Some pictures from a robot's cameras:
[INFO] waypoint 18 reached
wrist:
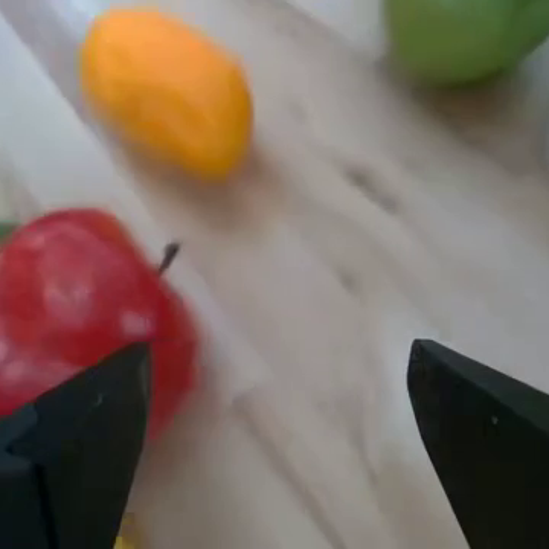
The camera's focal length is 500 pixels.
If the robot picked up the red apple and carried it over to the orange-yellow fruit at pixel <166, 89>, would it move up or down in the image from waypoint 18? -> up
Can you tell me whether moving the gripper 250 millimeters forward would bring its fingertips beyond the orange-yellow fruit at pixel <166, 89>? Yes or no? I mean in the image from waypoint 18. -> yes
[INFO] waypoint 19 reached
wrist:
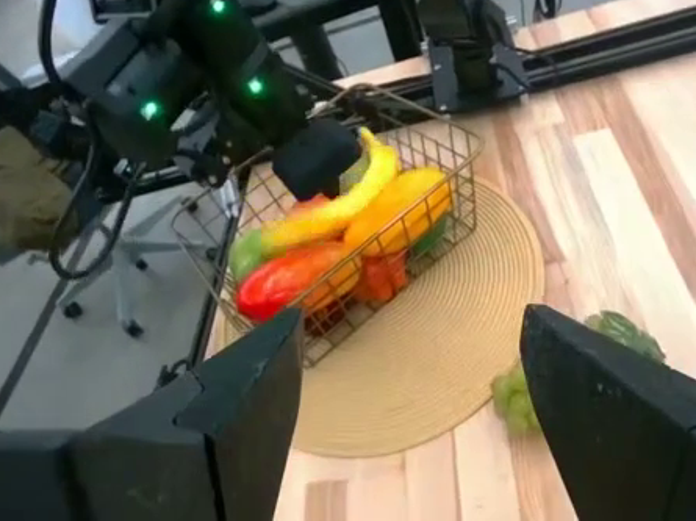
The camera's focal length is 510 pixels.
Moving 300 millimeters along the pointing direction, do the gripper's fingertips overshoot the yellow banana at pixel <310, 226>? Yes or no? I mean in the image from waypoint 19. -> no
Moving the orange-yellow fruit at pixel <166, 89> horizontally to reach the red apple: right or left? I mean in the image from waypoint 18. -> left
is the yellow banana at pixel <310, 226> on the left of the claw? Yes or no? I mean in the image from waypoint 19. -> yes
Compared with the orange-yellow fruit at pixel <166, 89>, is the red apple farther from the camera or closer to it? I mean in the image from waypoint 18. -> closer
